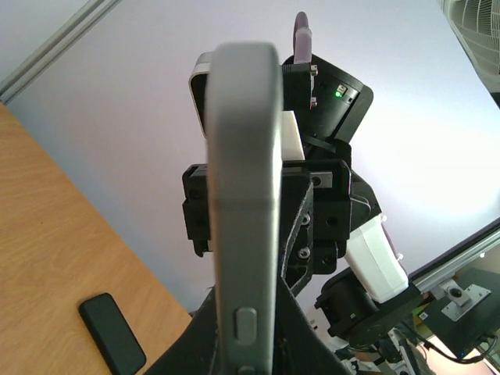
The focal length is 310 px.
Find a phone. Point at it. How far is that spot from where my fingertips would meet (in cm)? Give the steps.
Where the fingertips would meet: pixel (249, 293), depth ≈ 9.5 cm
Phone: pixel (120, 349), depth ≈ 52.2 cm
Forward = object depth − fingertip depth = 52.2 − 9.5 = 42.7 cm
Right of the fingertips ≈ -21.9 cm
Down from the fingertips ≈ 24.9 cm
Distance = √(forward² + right² + down²) = √(42.7² + (-21.9)² + 24.9²) = 54.1 cm
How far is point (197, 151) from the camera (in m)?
0.748
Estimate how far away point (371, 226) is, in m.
0.323
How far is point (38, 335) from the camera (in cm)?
43.4
